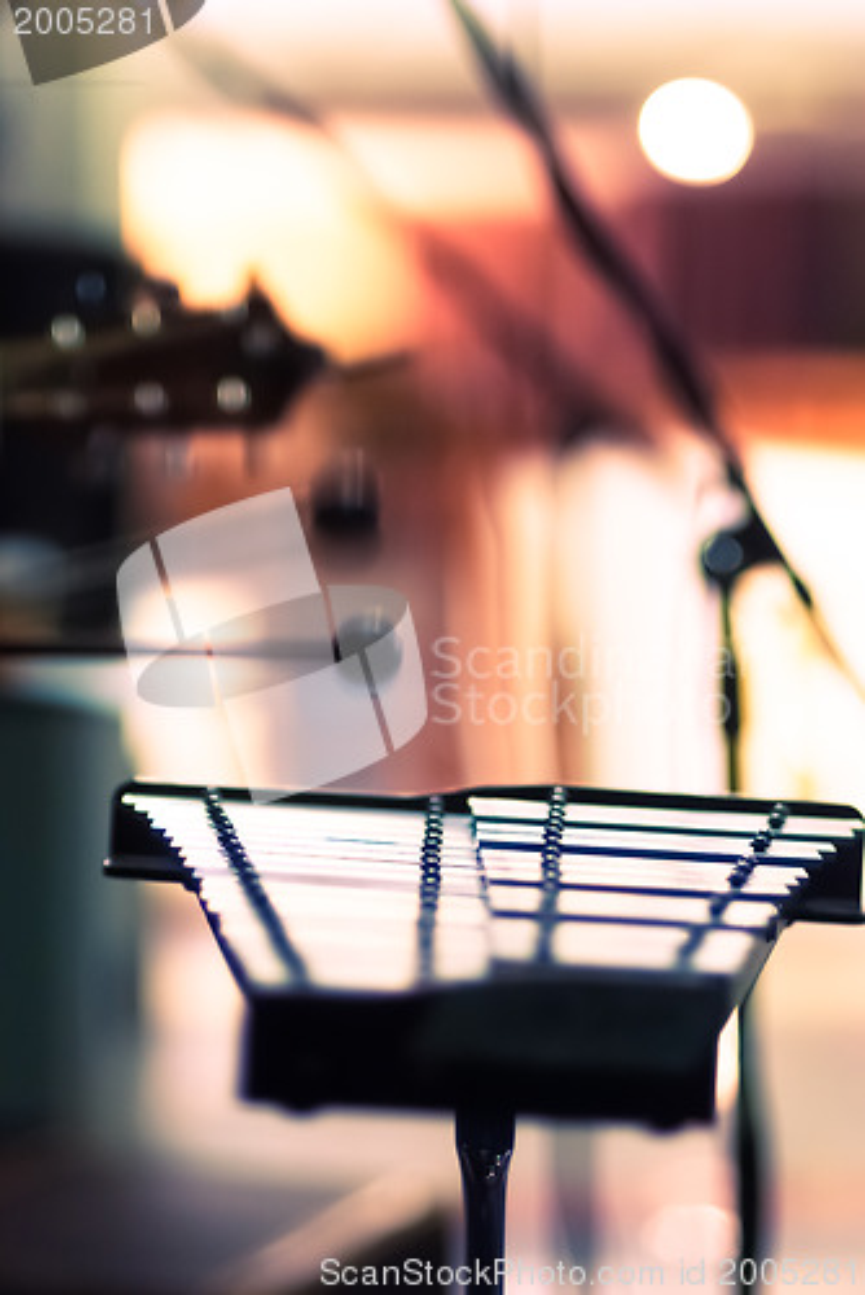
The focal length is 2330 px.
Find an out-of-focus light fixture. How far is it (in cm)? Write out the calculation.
Position in the image: (695, 130)
Endpoints: (643, 110), (749, 154)
Size in the image = √((749 − 643)² + (154 − 110)²) = 115 px
Real size ≈ 15.0 cm
Distance = focal length × real size ÷ size in the image = 2330 × 15.0 ÷ 115 = 303.9 cm
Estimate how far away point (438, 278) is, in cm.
306.0
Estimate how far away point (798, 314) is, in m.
3.04
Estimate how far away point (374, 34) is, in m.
3.04
